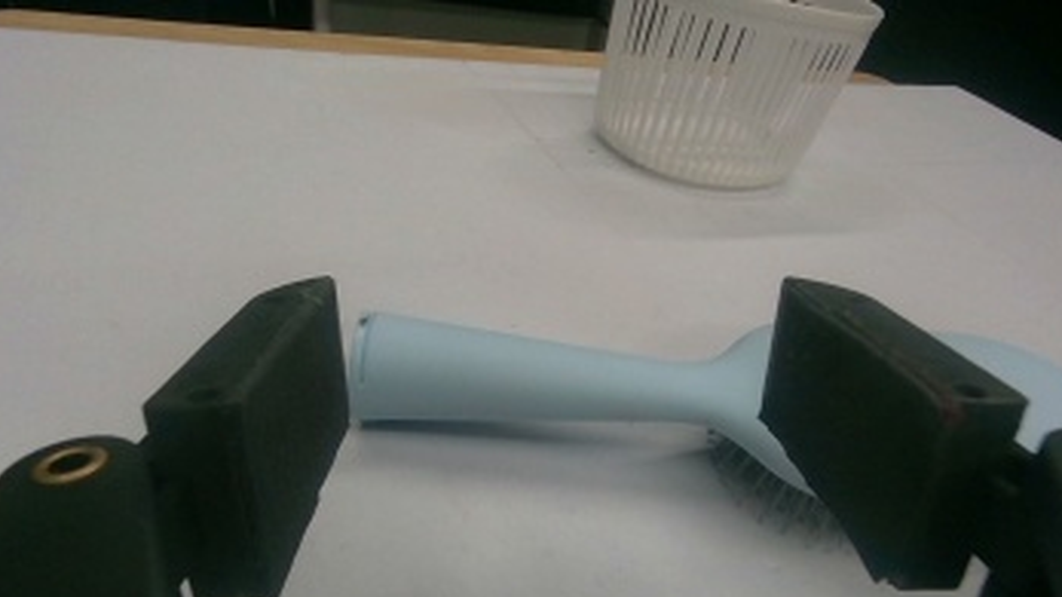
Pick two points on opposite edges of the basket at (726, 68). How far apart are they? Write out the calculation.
True size ≈ 12.4 cm
Edge pixels: (598, 93), (837, 93)
Size in the image = 837 - 598 = 239 px
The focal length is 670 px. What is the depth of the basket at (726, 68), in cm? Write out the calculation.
Distance from the camera = focal length · true size / size in the image = 670 · 12.4 / 239 = 34.8 cm
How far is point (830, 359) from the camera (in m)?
0.10
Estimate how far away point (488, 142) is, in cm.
34.8
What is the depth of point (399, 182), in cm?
29.7
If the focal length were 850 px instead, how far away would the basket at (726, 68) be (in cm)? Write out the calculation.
Distance from the camera = focal length · true size / size in the image = 850 · 12.4 / 239 = 44.1 cm
